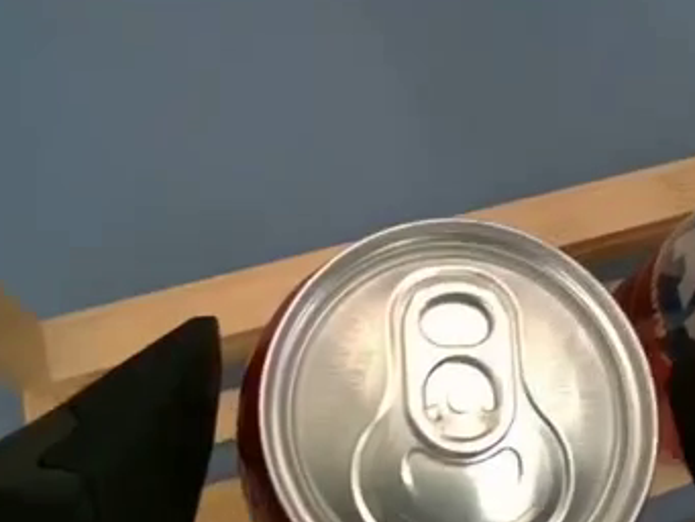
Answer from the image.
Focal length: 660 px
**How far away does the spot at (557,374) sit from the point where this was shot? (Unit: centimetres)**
Roughly 8.6 centimetres

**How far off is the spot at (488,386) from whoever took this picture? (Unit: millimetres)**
Roughly 84 millimetres

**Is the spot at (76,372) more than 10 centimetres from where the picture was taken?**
Yes

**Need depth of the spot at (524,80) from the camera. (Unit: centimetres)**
Roughly 26.7 centimetres

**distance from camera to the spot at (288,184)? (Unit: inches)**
Roughly 9.7 inches

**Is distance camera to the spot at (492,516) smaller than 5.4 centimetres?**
No

